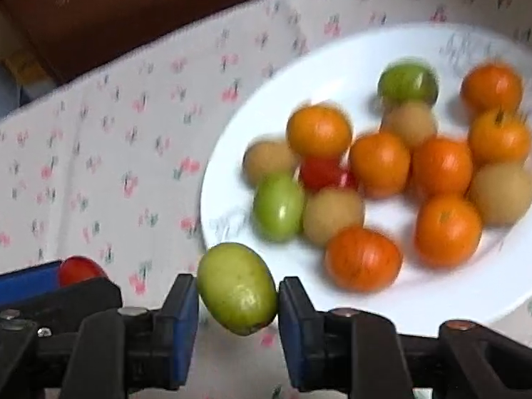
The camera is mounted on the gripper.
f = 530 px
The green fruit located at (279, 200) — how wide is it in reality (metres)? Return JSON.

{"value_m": 0.024}

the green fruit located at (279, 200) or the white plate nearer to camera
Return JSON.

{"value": "white plate"}

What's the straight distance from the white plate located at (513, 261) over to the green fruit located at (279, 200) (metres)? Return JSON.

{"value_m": 0.110}

